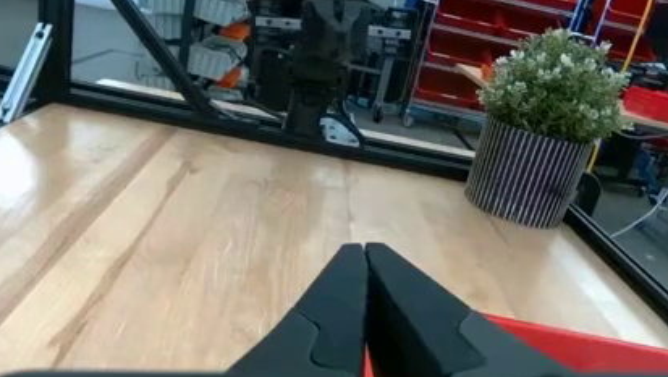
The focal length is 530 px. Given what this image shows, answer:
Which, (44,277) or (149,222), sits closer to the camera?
(44,277)

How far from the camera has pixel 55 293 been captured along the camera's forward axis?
335mm

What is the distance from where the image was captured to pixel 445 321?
2.83 inches

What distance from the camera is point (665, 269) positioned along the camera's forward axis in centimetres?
235.2

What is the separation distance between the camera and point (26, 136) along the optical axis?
545 millimetres

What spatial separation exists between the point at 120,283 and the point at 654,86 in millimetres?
3116

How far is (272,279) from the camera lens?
1.337 feet

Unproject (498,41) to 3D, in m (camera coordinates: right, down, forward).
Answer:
(1.008, -0.905, 3.229)

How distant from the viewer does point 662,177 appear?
314.6 cm

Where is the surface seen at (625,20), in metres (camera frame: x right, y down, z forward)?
(1.793, -1.040, 3.265)

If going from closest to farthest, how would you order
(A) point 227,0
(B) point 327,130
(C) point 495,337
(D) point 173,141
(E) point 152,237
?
(C) point 495,337 → (E) point 152,237 → (D) point 173,141 → (B) point 327,130 → (A) point 227,0

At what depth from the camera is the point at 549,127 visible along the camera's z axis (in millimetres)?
578

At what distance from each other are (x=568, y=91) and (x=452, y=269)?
0.24 m

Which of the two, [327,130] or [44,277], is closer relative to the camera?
[44,277]

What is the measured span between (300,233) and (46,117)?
363 mm

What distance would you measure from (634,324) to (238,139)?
1.560 feet

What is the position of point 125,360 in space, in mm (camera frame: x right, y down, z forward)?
(-121, 100, 299)

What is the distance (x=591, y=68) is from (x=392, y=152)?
0.26 metres

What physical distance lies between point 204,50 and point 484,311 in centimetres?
211.1

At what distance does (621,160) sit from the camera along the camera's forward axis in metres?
3.22

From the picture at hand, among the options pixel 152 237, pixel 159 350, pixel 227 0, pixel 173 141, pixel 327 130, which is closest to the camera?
pixel 159 350

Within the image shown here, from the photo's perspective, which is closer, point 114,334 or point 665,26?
point 114,334

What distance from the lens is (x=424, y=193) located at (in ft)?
2.14
